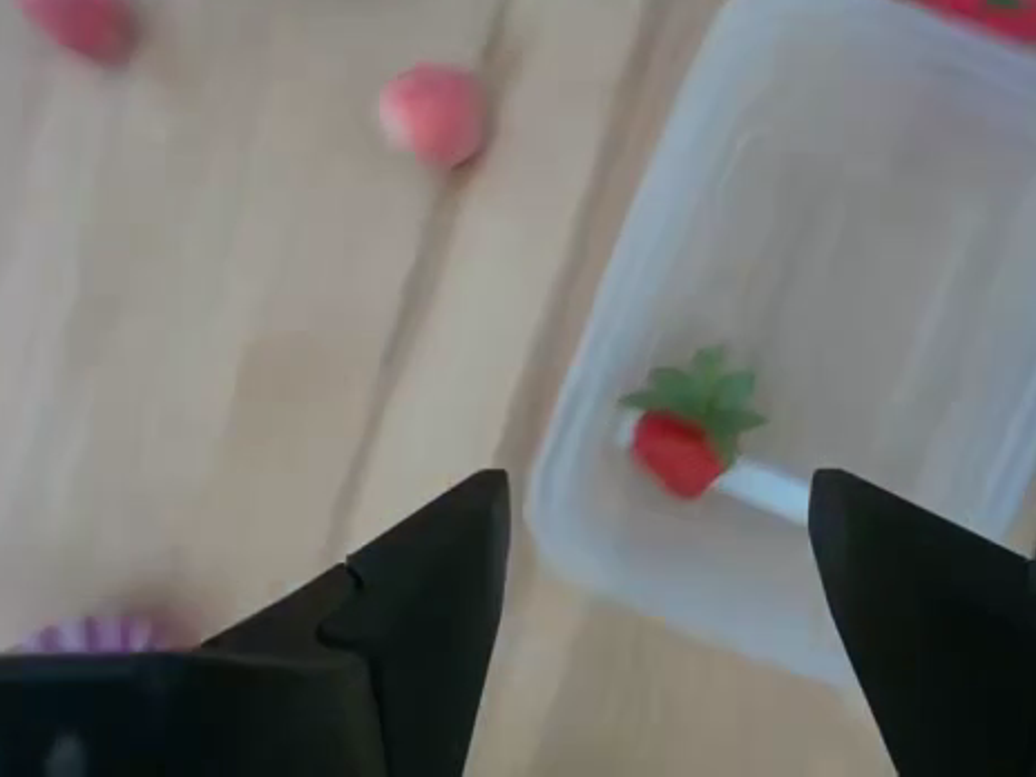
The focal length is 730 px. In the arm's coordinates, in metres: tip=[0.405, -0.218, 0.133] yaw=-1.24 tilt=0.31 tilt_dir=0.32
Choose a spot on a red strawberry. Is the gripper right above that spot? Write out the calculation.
Red strawberry: pixel (81, 10)
Spot straight below the gripper: (629, 424)
Offset right in the picture ≈ -0.173 m
Offset up in the picture ≈ 0.131 m
Picture right, in the arm's axes = (cos(yaw), sin(yaw)) = (cos(-1.24), sin(-1.24)) = (0.325, -0.946)
Picture up, in the arm's axes = (-sin(yaw), cos(yaw)) = (0.946, 0.325)
Move = offset right × picture right + offset up × picture up = -0.173 × (0.325, -0.946) + 0.131 × (0.946, 0.325) = (0.068, 0.206) m
Target = tip + move = (0.405, -0.218) + (0.068, 0.206) = (0.473, -0.012) m
Length of the move = √(0.068² + 0.206²) = 0.217 m
Lined up (within 0.02 m)? 0.217 ≥ 0.02, so no
